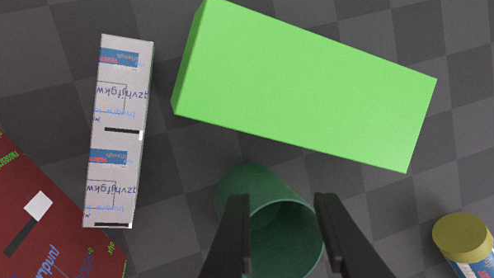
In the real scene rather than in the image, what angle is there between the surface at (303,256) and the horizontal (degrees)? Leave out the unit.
90
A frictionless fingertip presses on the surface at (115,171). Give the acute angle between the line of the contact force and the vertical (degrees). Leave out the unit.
0
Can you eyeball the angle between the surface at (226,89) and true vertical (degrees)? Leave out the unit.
90
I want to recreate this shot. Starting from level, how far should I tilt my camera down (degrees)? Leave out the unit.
70
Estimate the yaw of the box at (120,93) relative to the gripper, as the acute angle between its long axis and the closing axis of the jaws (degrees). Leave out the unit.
80
